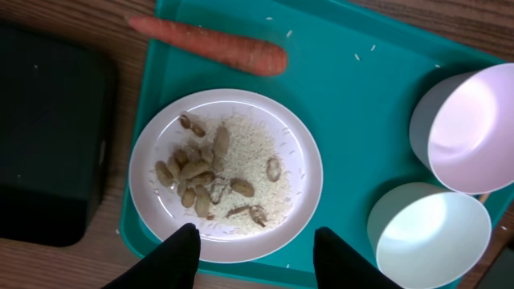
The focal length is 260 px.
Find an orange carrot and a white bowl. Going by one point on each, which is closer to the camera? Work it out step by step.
Orange carrot: pixel (255, 56), depth ≈ 21.1 cm
White bowl: pixel (429, 221), depth ≈ 30.5 cm
Depths: 21.1 < 30.5
Closer to the camera: orange carrot
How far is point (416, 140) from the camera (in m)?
0.255
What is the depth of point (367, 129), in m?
0.269
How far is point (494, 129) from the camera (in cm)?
26.9
